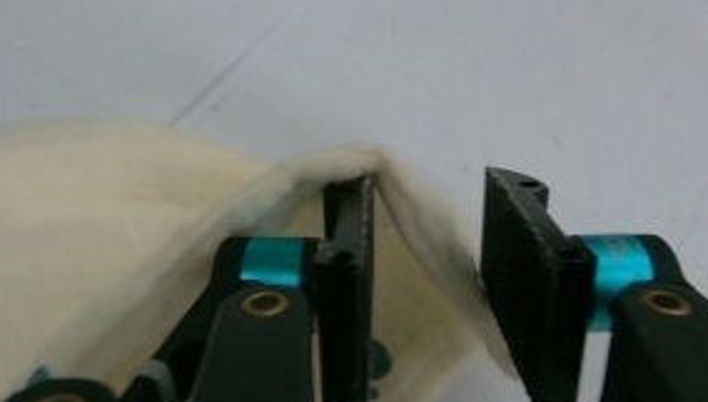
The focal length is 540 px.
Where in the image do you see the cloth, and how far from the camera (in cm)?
(31, 245), 11.1 cm

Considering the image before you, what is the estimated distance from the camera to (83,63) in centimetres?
15.0

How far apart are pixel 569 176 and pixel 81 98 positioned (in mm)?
135

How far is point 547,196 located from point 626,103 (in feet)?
0.303

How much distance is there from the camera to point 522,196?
3.51 inches

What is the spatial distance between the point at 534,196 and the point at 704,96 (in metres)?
0.117

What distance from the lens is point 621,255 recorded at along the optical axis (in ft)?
0.254

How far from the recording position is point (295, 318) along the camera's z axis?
6.7 centimetres

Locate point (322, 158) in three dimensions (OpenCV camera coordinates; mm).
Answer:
(-7, -9, 120)

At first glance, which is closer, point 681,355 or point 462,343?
point 681,355

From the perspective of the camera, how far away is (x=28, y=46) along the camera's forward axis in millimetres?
151

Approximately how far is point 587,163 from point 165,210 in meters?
0.114

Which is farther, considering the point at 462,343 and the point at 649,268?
the point at 462,343

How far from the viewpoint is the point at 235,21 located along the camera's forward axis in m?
0.161

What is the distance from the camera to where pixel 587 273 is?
0.235ft

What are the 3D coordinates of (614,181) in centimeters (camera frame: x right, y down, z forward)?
(7.4, -0.6, 15.2)

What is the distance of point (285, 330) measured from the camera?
6.5 centimetres
